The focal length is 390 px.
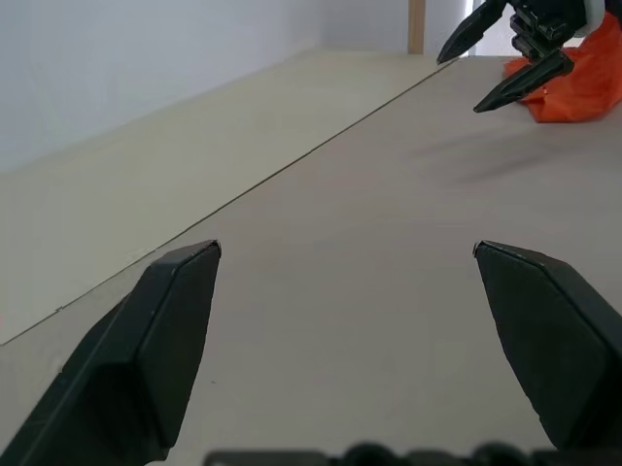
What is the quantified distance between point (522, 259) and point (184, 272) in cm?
7.3

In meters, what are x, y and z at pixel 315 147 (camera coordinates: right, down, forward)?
(0.006, -0.117, 0.514)

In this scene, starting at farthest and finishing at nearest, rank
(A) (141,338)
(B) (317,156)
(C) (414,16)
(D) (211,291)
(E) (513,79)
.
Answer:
(C) (414,16) > (B) (317,156) > (E) (513,79) > (D) (211,291) > (A) (141,338)

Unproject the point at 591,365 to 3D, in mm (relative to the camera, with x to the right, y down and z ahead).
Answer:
(46, 22, 62)

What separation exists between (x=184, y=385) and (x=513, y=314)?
0.239 ft

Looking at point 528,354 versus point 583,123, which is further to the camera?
point 583,123

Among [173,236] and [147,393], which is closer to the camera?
[147,393]

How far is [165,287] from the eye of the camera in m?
0.07

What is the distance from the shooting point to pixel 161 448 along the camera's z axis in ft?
0.23

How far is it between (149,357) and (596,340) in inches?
2.86

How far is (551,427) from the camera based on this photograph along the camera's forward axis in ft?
0.24

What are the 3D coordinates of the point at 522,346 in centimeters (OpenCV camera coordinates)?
(4.5, 2.4, 8.1)

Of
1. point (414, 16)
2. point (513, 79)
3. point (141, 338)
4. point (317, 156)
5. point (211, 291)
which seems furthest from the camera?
point (414, 16)

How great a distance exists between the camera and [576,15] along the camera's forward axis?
330mm

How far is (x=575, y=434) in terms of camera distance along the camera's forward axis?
0.07 meters

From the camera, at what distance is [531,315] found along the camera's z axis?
0.08 metres

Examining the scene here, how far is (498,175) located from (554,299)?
0.35 meters

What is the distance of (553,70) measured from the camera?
0.34 metres

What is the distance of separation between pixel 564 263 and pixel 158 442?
0.09m

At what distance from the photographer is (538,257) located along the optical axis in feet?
0.27

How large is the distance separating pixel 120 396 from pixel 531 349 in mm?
78

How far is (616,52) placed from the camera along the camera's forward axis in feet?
1.50
